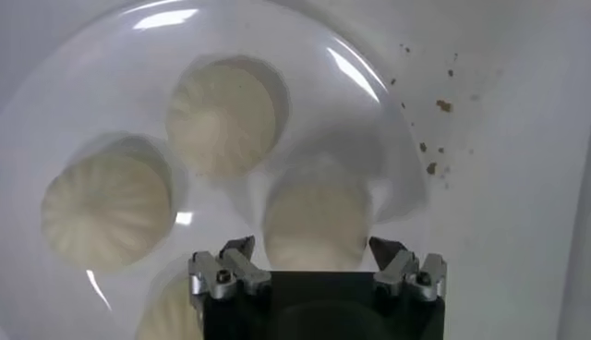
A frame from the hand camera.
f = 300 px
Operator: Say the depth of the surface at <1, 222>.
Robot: 210 mm
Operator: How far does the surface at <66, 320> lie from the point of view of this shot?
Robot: 222 mm
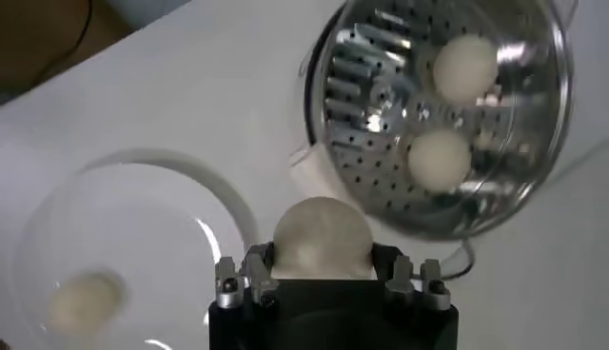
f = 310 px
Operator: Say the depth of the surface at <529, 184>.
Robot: 347 mm
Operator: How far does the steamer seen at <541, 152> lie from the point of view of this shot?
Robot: 349 mm
